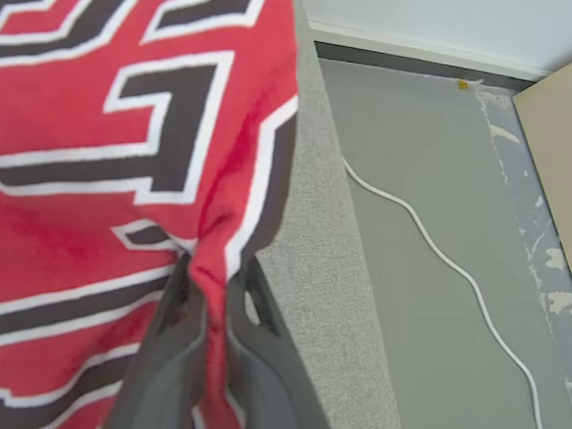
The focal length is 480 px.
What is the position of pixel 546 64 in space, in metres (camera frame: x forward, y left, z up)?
(0.815, -0.413, 0.239)

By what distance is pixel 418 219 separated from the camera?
698 millimetres

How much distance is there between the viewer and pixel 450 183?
0.760m

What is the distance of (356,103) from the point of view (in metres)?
0.736

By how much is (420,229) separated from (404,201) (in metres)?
0.047

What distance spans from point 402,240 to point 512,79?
1.246 feet

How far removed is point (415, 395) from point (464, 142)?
1.387 ft

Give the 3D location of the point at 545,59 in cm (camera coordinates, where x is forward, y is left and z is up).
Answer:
(79.9, -40.3, 24.2)

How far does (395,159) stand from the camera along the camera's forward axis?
2.386 feet

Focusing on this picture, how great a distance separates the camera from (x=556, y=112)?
85.2 centimetres

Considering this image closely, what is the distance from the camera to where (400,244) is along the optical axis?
671 millimetres

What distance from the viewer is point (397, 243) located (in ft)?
2.192

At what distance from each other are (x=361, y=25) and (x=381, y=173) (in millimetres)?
203

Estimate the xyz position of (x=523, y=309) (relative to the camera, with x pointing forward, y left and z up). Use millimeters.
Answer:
(731, -350, -142)

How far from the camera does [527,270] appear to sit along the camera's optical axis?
763 millimetres

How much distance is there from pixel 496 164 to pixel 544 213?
118 mm

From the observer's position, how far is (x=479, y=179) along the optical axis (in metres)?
0.793
